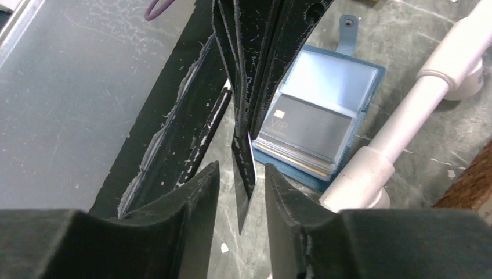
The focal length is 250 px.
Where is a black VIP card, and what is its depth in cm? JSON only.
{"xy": [301, 124], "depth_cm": 27.9}
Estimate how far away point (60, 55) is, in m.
0.46
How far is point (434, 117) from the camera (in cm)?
26.1
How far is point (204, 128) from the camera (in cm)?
33.2
